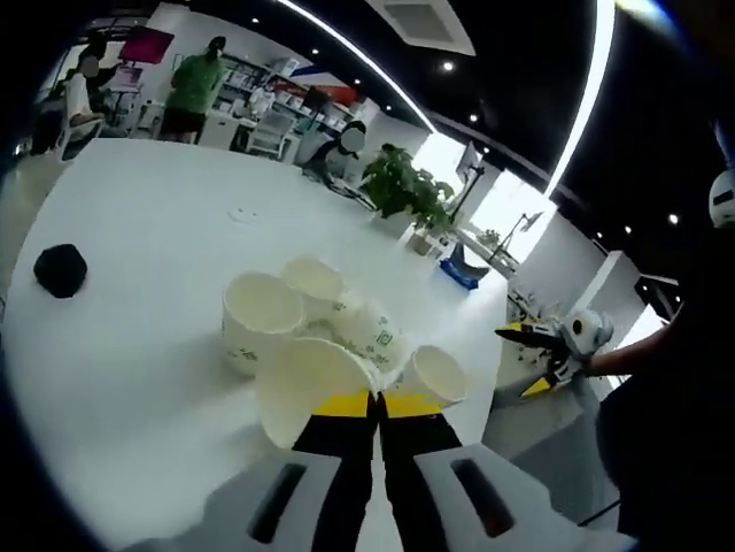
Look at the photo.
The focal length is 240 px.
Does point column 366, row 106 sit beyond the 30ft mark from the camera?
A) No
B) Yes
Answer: A)
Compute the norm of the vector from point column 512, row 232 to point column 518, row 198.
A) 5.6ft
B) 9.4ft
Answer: B)
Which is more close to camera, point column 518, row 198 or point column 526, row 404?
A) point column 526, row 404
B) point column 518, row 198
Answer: A)
